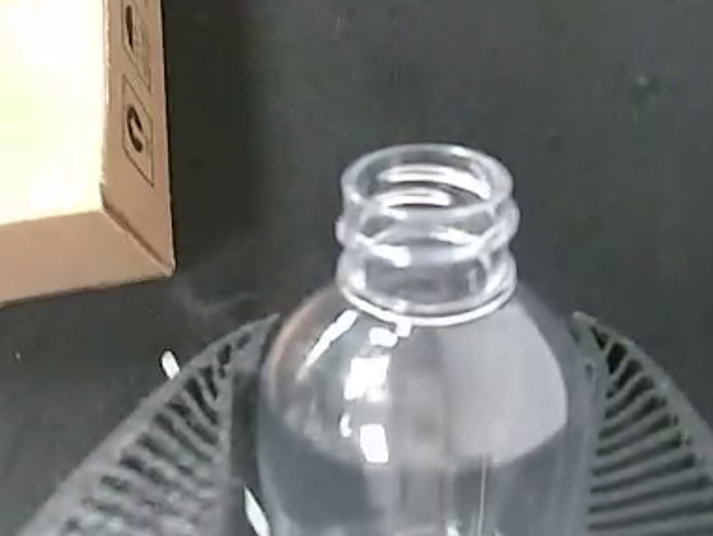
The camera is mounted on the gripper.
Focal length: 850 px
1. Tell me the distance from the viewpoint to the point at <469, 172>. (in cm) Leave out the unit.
11.1
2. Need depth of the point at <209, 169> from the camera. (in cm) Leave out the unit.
26.0
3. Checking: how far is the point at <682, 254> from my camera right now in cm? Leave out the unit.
22.9
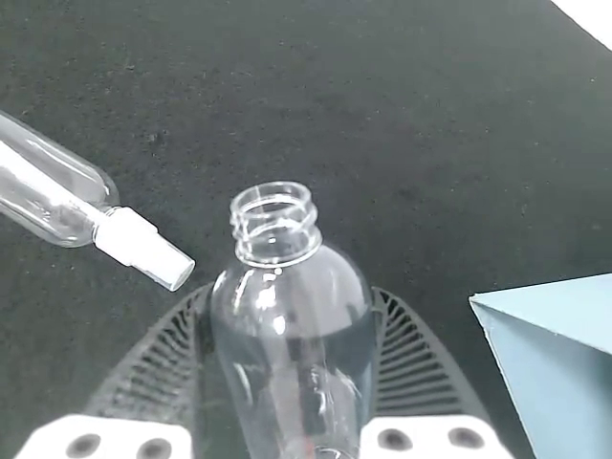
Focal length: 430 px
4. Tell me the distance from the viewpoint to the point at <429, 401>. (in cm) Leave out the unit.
9.3
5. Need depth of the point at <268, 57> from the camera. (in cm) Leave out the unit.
27.9
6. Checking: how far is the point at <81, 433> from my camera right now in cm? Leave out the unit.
8.5
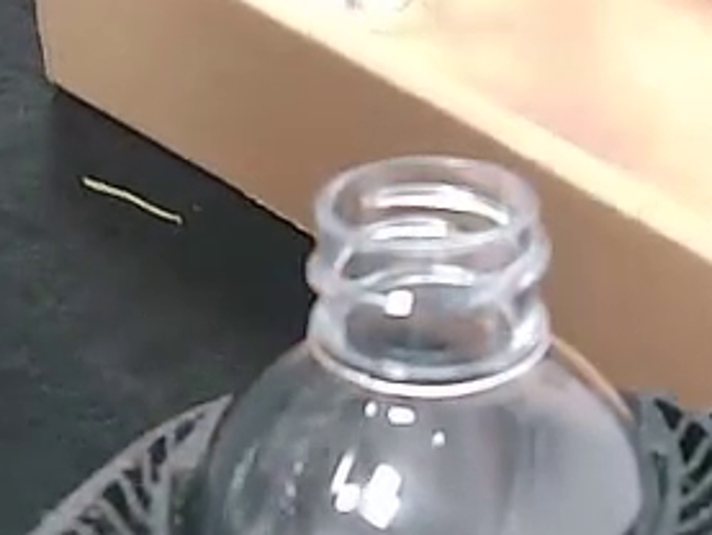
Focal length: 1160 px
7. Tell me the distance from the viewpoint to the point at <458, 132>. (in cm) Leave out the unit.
18.6
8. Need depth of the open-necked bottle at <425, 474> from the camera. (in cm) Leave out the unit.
12.0
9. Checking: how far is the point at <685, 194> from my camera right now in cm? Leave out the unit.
24.9
